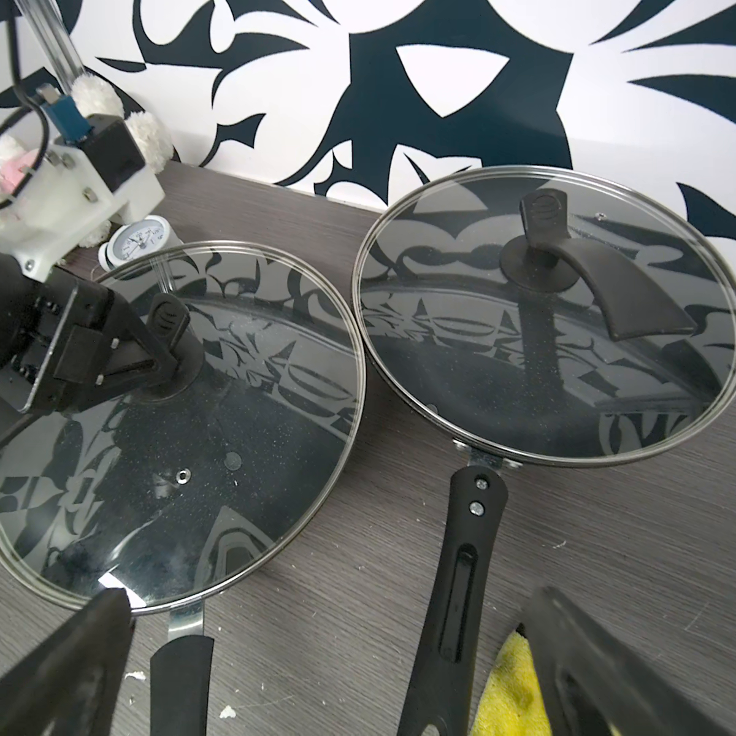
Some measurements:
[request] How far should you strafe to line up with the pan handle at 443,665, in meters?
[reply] Right by 0.045 meters
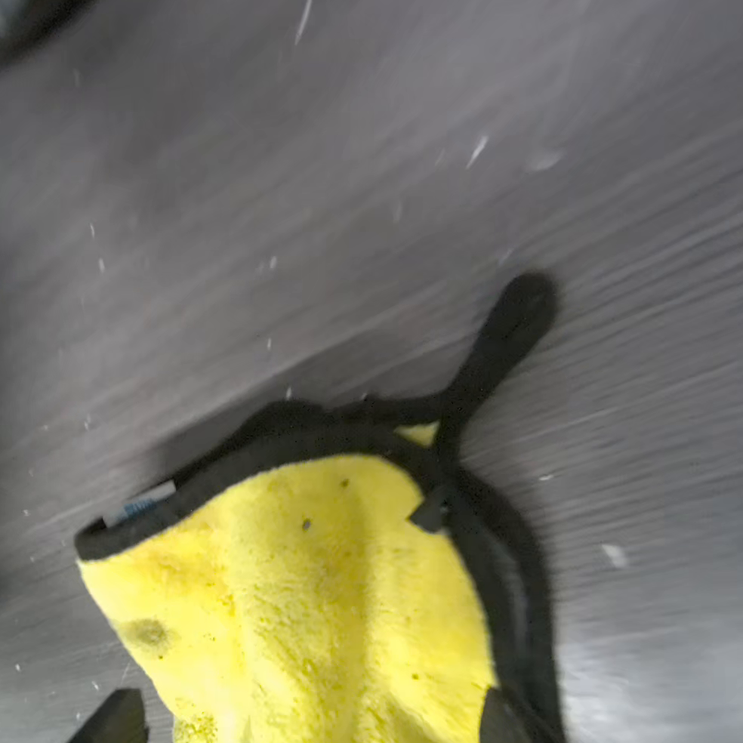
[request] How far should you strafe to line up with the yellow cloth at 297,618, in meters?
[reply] Left by 0.013 meters
